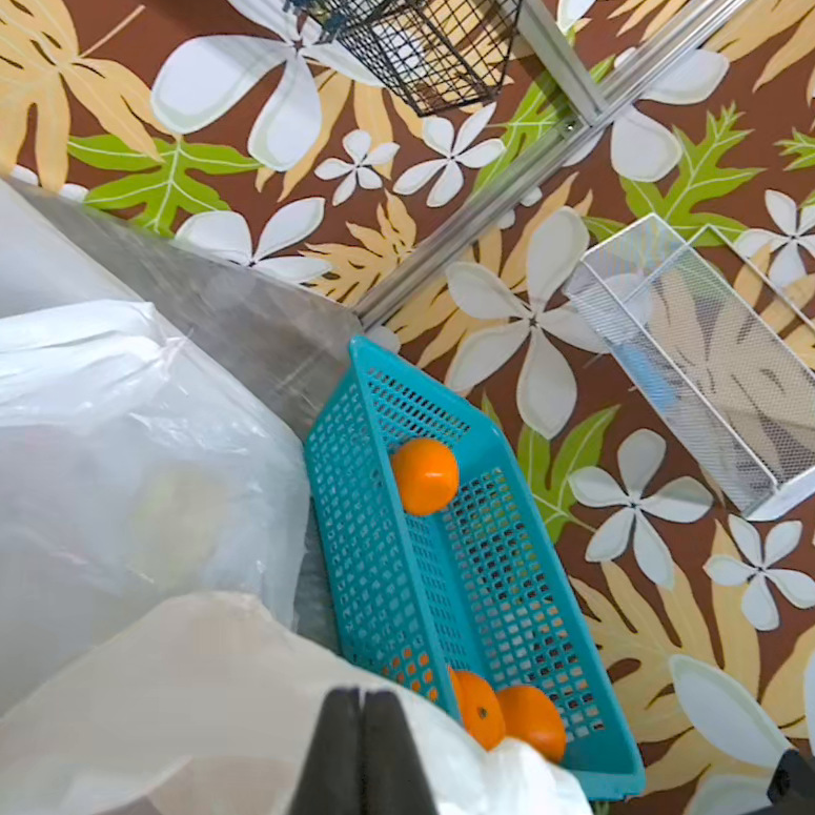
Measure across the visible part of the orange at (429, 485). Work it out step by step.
Real span ~ 7.2 cm
Edges: (418, 439), (436, 512)
Apparent span = sqrt((436 - 418)**2 + (512 - 439)**2) = 75 px
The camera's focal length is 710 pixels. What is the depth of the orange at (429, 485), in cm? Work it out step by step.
Distance from the camera = focal length * real span / apparent span = 710 * 7.2 / 75 = 68.2 cm
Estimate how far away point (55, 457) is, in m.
0.44
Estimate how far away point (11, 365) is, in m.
0.27
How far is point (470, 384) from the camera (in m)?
0.91
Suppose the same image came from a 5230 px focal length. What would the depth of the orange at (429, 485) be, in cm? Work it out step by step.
Distance from the camera = focal length * real span / apparent span = 5230 * 7.2 / 75 = 502.1 cm
